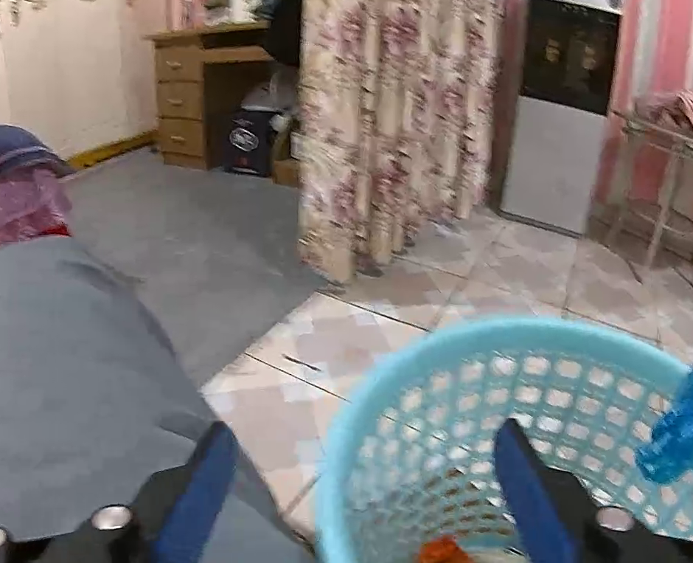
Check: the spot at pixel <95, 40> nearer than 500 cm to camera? yes
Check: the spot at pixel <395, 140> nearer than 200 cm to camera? yes
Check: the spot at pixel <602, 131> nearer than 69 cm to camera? no
